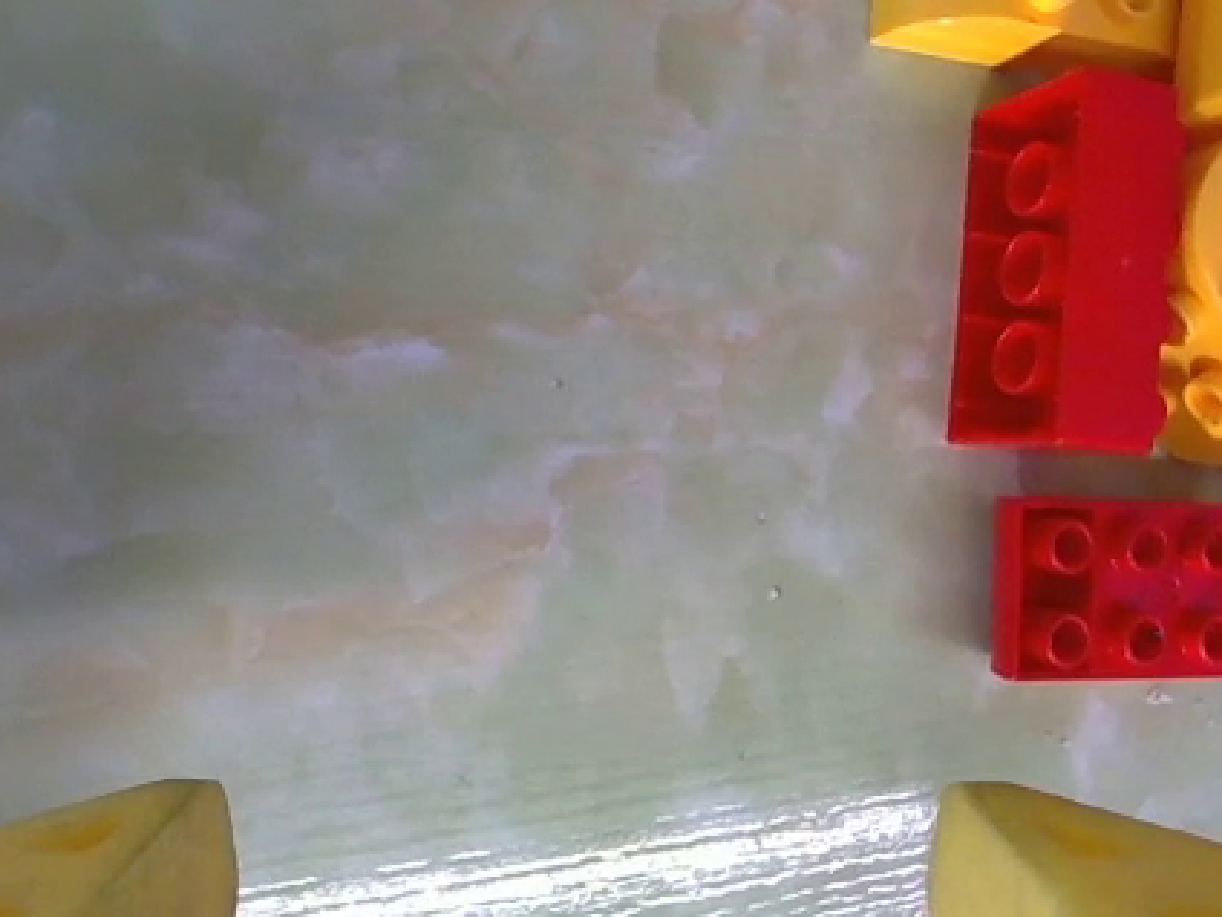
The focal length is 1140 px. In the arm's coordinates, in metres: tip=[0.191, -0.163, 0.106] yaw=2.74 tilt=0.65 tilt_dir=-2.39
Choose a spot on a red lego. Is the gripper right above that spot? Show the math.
Red lego: at (1076, 162)
Spot straight below the gripper: (414, 634)
Error right in the picture ≈ 0.104 m
Error up in the picture ≈ 0.079 m
Picture right, in the arm's axes = (cos(yaw), sin(yaw)) = (cos(2.74), sin(2.74)) = (-0.920, 0.391)
Picture up, in the arm's axes = (-sin(yaw), cos(yaw)) = (-0.391, -0.920)
Move = error right × picture right + error up × picture up = 0.104 × (-0.920, 0.391) + 0.079 × (-0.391, -0.920) = (-0.127, -0.032) m
Target = tip + move = (0.191, -0.163) + (-0.127, -0.032) = (0.064, -0.195) m
Distance to move = √((-0.127)² + (-0.032)²) = 0.131 m
Lined up (within 0.02 m)? 0.131 ≥ 0.02, so no
